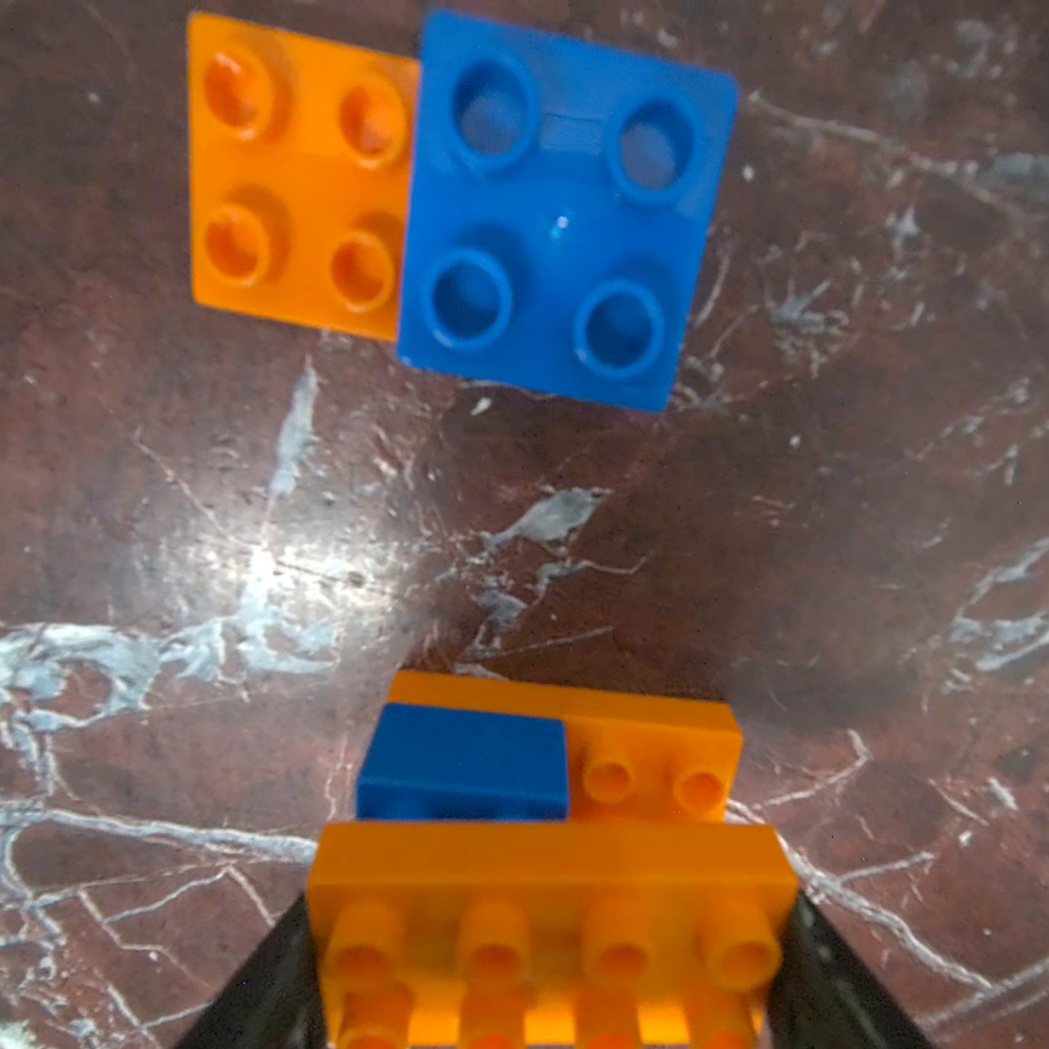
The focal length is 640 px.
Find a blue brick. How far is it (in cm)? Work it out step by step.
Pixel: (569, 139)
Opposite edges: (412, 185), (704, 247)
Apparent size = √((704 − 412)² + (247 − 185)²) = 299 px
Physical size ≈ 3.1 cm
Distance = focal length × physical size ÷ apparent size = 640 × 3.1 ÷ 299 = 6.6 cm
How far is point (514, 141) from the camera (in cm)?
6.1
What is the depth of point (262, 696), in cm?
12.2
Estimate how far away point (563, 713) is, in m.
0.11
